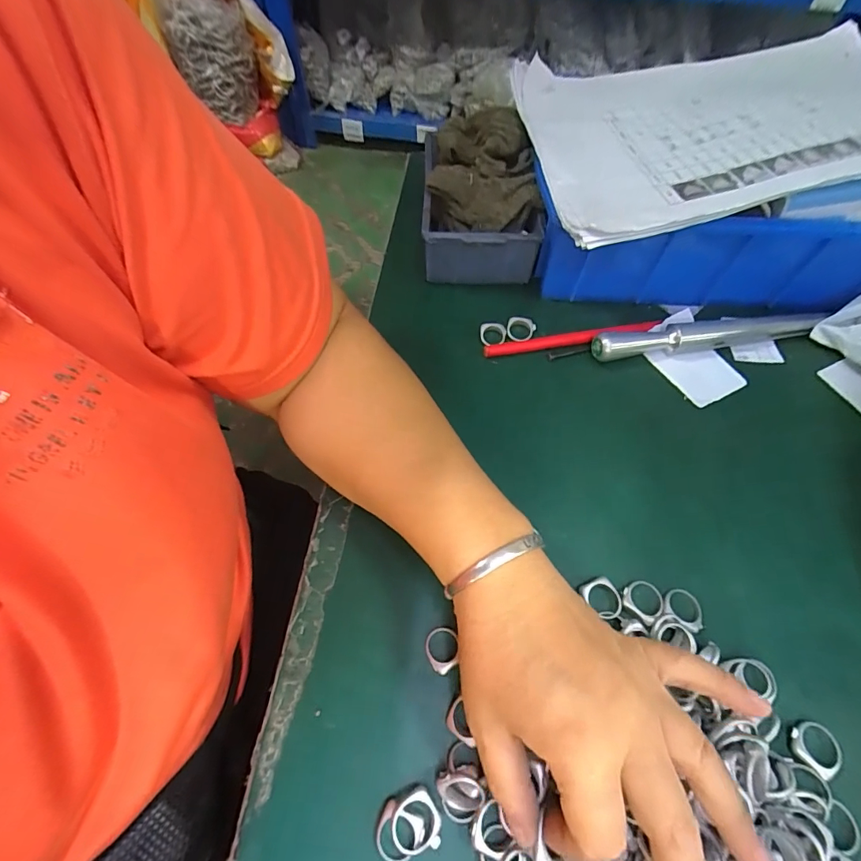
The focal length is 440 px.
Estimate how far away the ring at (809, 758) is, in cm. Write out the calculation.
Endpoints: (793, 726), (840, 769)
Physical size ≈ 3.2 cm
Size in pixels = √((840 - 793)² + (769 - 726)²) = 64 px
Depth = focal length × physical size / size in pixels = 440 × 3.2 / 64 = 22.0 cm
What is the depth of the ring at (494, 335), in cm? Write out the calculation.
Endpoints: (479, 334), (506, 334)
Physical size ≈ 2.2 cm
Size in pixels = 506 - 479 = 27 px
Depth = focal length × physical size / size in pixels = 440 × 2.2 / 27 = 35.9 cm
